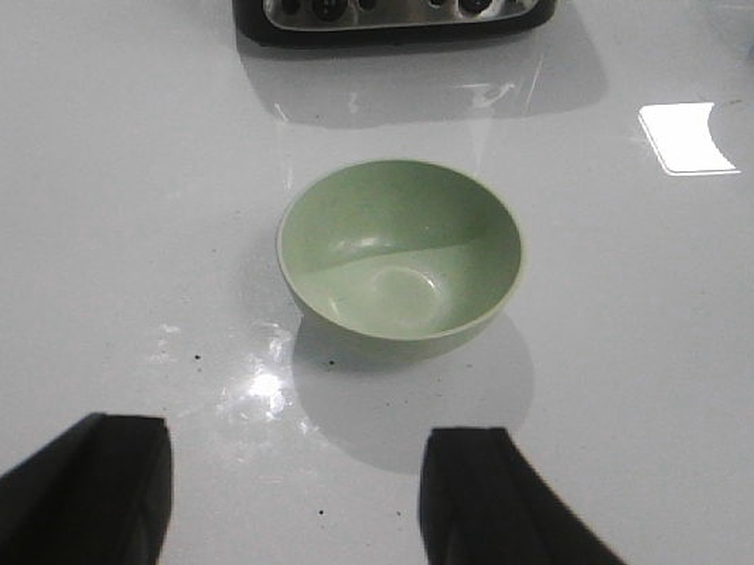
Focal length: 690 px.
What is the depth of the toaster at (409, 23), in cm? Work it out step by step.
Real size ~ 24.8 cm
Opposite edges: (236, 23), (541, 23)
Size in the image = 541 - 236 = 305 px
Distance = focal length * real size / size in the image = 690 * 24.8 / 305 = 56.1 cm
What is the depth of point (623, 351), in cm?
39.7
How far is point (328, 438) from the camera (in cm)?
37.1
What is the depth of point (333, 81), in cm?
56.5
